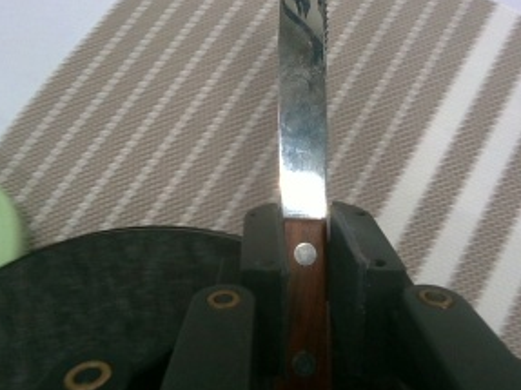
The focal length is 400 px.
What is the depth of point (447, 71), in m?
0.166
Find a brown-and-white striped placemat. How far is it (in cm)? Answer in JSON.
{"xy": [491, 113], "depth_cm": 16.0}
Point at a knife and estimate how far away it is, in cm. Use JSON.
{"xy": [304, 389], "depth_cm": 8.9}
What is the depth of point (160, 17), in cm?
18.1
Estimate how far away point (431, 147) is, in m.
0.157
